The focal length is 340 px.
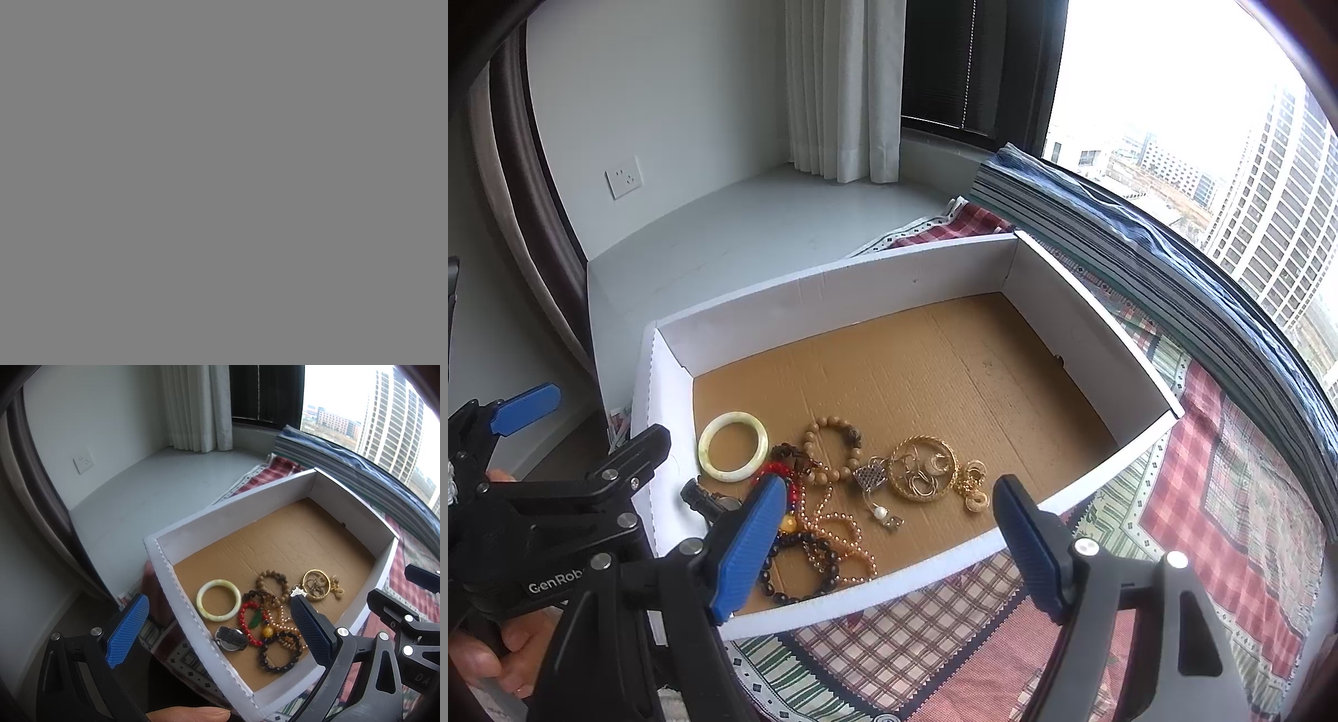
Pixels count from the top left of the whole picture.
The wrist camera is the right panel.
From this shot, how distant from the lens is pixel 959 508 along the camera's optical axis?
0.296 m

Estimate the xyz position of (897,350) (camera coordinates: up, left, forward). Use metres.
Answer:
(0.040, -0.013, 0.403)

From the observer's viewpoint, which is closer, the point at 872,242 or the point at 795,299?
the point at 795,299

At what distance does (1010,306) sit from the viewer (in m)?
0.454

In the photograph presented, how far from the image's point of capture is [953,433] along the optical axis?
1.118ft

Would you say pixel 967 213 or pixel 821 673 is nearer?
pixel 821 673

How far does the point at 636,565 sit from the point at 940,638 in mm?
252

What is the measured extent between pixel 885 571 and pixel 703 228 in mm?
734

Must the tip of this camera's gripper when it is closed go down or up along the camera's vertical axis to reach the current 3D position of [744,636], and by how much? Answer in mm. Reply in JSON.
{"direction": "down", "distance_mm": 115}

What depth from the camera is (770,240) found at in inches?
22.22

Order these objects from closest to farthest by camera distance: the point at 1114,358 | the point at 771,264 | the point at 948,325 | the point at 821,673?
1. the point at 821,673
2. the point at 1114,358
3. the point at 948,325
4. the point at 771,264

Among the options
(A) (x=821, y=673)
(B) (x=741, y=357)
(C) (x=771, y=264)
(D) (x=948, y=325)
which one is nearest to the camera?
(A) (x=821, y=673)

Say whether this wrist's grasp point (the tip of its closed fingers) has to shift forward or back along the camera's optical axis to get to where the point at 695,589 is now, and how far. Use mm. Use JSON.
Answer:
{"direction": "back", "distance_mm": 70}

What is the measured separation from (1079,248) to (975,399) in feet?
1.250

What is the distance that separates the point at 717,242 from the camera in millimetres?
570

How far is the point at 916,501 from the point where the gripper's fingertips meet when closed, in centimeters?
18.6

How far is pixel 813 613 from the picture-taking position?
0.163 meters

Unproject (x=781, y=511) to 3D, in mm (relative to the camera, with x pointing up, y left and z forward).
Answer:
(-44, 36, 108)

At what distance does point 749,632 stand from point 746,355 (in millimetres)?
312

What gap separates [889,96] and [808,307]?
573 mm

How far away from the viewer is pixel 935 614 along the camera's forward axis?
238 mm

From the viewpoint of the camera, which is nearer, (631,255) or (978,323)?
(978,323)

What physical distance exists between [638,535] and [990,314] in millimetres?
446

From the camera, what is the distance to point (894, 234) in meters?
0.549

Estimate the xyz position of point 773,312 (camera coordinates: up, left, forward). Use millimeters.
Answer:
(78, 124, 354)

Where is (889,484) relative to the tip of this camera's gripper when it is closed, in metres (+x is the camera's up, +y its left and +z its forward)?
(-0.056, -0.001, 0.180)

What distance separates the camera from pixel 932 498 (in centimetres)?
29.6
